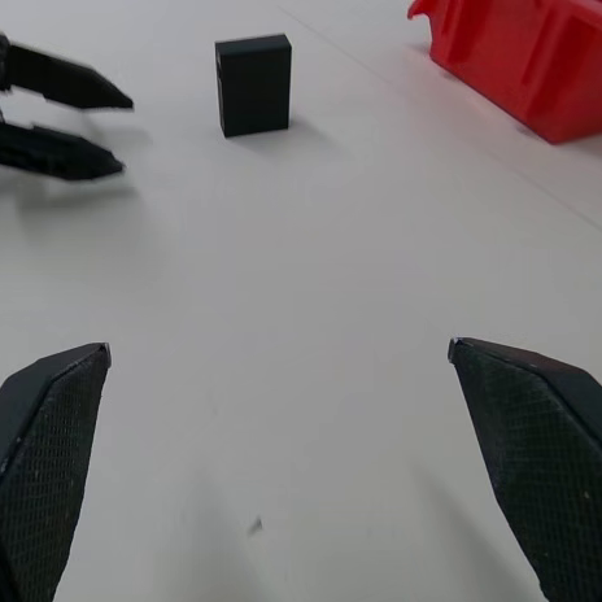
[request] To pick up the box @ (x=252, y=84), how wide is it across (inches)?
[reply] 1.8 inches
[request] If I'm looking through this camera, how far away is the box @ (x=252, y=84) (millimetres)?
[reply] 315 millimetres
